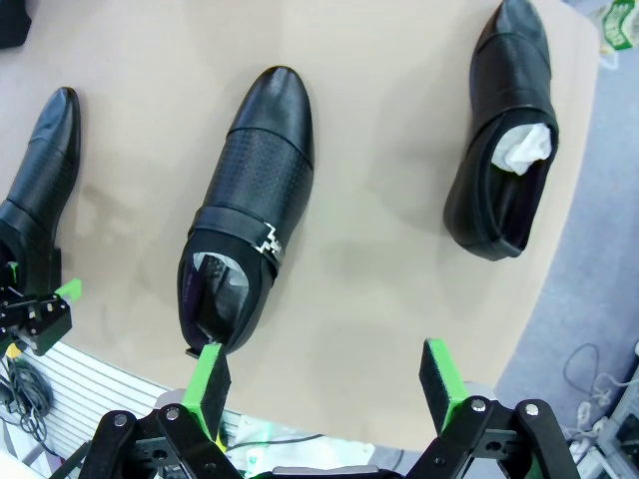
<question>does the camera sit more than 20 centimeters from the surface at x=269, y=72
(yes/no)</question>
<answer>Yes</answer>
